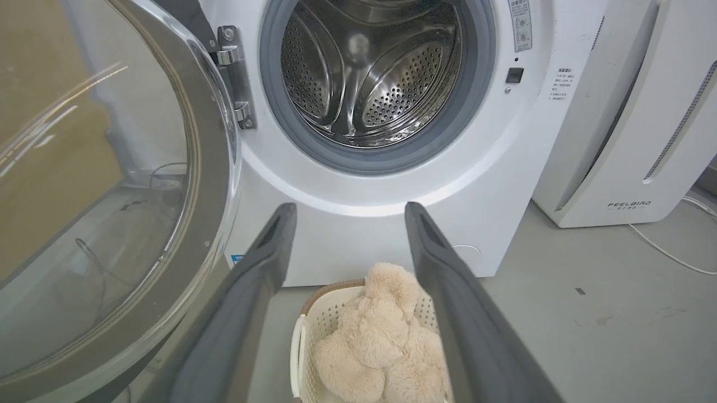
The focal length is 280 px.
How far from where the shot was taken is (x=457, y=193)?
0.495m

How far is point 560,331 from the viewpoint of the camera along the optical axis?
559 mm

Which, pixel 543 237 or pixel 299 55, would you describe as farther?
pixel 543 237

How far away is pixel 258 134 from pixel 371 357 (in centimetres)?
38.7

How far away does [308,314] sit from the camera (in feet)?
1.446

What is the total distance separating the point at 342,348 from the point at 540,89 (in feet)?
1.633

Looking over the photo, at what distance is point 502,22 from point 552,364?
611mm

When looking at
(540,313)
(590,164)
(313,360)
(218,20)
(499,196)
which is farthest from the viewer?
(590,164)

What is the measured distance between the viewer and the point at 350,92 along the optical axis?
751mm

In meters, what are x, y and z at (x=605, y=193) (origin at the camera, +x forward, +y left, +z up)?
(0.725, -0.698, 0.003)

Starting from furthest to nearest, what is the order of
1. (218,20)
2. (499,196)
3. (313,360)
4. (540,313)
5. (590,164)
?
1. (590,164)
2. (540,313)
3. (499,196)
4. (313,360)
5. (218,20)

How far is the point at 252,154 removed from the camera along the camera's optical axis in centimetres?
45.0

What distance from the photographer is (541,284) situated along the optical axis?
0.662 meters

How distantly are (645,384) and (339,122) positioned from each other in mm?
888

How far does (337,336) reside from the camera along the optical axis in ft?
1.434

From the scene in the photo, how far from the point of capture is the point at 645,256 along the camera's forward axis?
2.354 ft

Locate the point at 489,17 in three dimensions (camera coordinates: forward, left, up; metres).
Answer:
(0.355, -0.182, 0.239)

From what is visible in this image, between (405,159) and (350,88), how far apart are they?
1.213 feet

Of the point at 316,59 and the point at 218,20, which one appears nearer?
the point at 218,20

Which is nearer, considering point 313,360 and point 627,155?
point 313,360

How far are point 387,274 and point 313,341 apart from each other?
0.163 m

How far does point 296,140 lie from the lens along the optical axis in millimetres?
443

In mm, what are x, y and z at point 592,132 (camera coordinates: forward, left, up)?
(669, -611, 159)
